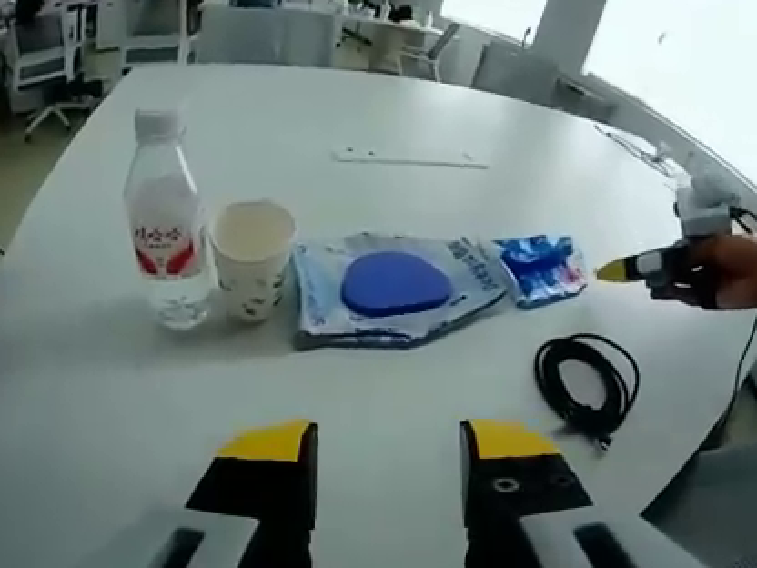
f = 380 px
Query: Left or right: which way does the small blue tissue pack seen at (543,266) travel to reach the paper cup in this shot?
Result: left
Query: Destination is the paper cup. Moving the small blue tissue pack there: closer to the camera or farther from the camera?
Result: closer
